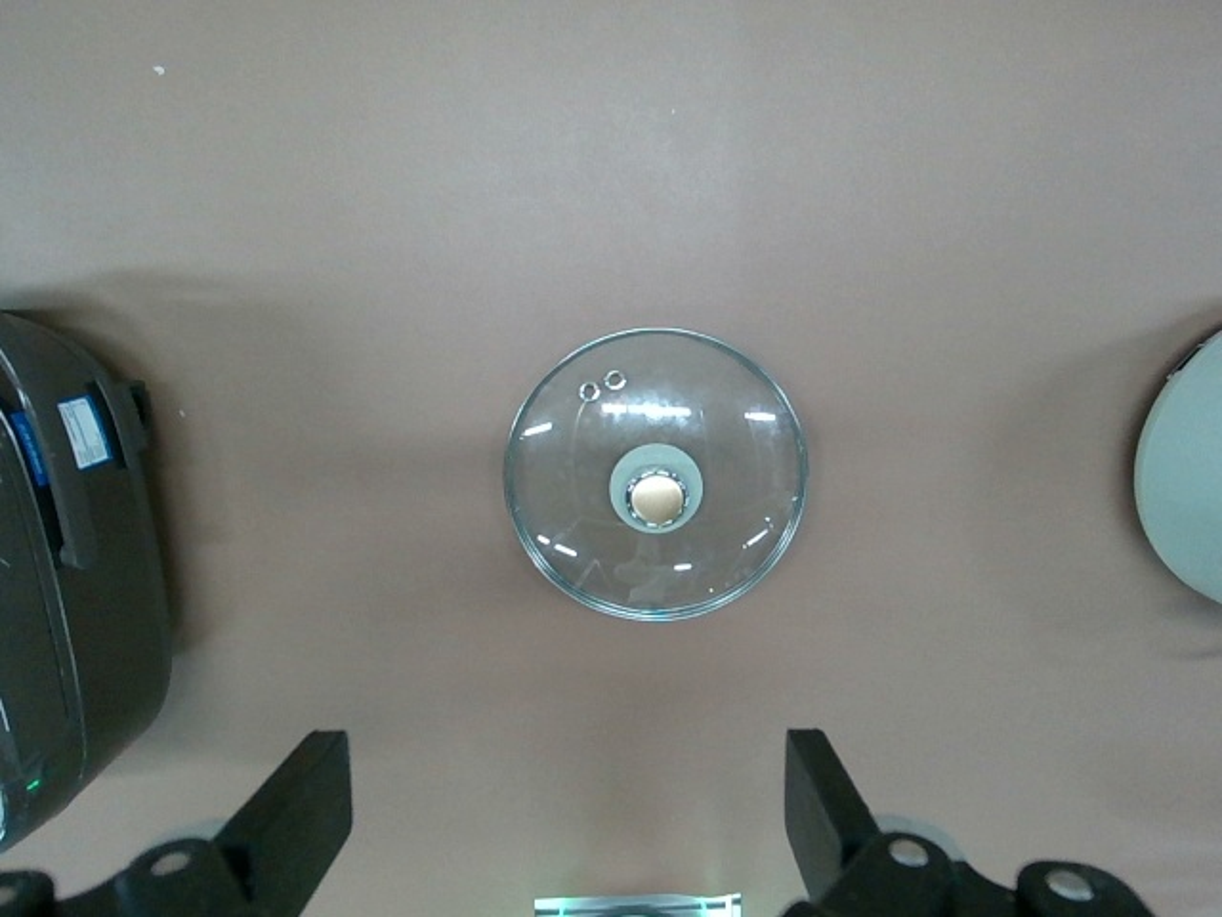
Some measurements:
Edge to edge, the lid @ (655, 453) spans 23.5 centimeters.
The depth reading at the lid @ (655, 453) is 55.4 centimeters.
